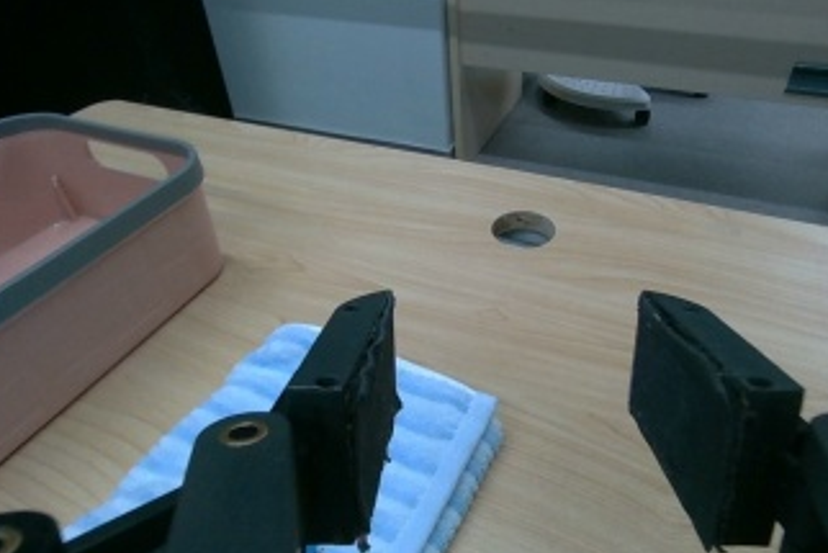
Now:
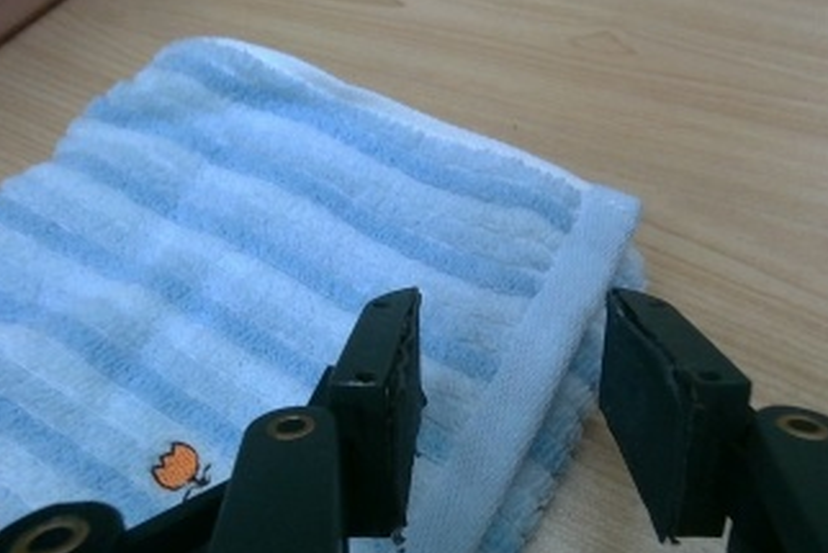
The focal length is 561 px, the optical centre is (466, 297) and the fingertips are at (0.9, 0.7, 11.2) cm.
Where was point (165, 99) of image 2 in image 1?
[285, 354]
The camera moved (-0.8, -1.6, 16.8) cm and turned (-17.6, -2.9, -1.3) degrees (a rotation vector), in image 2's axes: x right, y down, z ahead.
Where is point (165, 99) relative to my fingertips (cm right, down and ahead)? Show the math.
Same point in image 1: (285, 354)
Lens distortion: small
With the camera's turn undone = (285, 354) rotated by (17.6, 2.9, 1.3) degrees = (314, 176)
Parallax in x = 314 - 165 = 149 px
Pixels from centre = 314 - 466 = -152 px
Depth = (focal length * move right - pixels from centre * move ahead) / parallax = (561 * (-0.8) - (-152) * 16.8) / 149 = (-448.8 - (-2553.6)) / 149 = 2104.8 / 149 = 14.1 cm
Right of the camera = (x - centre x) * depth / focal length = (165 - 466) * 14.1 / 561 = -7.6 cm
Down from the camera = (y - centre y) * depth / focal length = (99 - 297) * 14.1 / 561 = -5.0 cm
From the fingertips = (right, down, depth) - fingertips = (-7.6, -5.0, 14.1) - (0.9, 0.7, 11.2) = (-8.5, -5.7, 2.9) cm
Would the fingertips close on that exact spot? no
